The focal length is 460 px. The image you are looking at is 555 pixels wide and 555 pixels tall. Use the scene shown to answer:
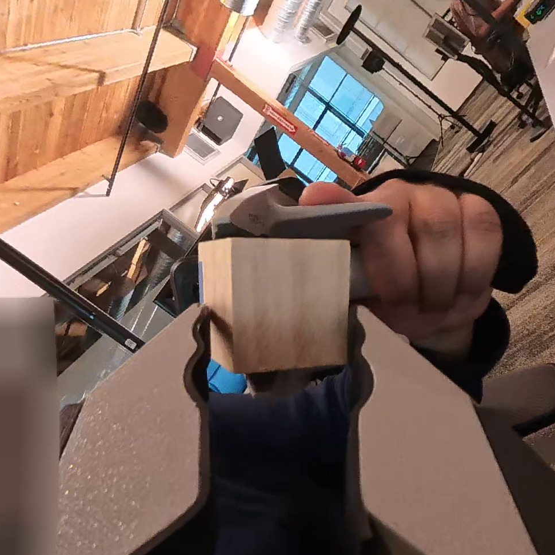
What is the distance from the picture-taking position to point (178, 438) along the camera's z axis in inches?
3.16

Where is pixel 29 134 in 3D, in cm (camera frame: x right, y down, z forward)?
(-220.1, -115.3, 435.7)

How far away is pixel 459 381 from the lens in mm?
290

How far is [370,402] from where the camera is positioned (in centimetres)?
9.1

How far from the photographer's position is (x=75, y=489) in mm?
69

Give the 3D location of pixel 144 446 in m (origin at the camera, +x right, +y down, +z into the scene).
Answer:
(-0.024, 0.032, 0.078)

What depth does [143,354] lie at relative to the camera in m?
0.106

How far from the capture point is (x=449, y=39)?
362.8 cm

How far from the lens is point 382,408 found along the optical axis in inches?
3.52

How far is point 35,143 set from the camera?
452.0cm

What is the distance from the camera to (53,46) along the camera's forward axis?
4.051 m
